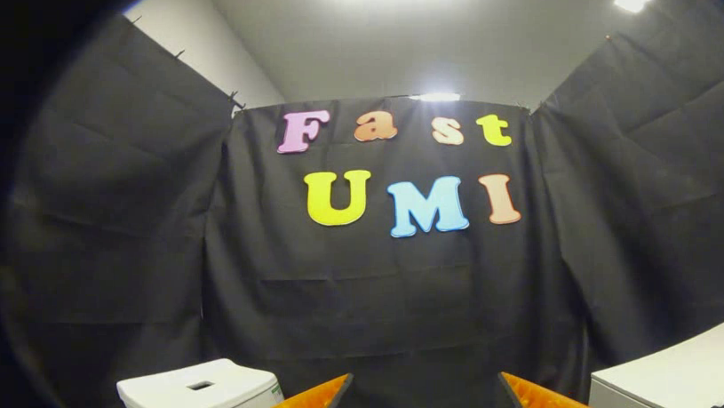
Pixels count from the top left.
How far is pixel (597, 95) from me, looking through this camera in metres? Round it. 1.1
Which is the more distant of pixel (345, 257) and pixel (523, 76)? pixel (523, 76)
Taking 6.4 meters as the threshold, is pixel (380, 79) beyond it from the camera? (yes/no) No.
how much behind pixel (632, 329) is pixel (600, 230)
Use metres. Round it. 0.3
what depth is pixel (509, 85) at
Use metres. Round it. 3.2
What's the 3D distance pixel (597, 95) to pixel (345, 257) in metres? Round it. 1.6
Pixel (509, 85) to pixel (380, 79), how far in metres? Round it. 1.7
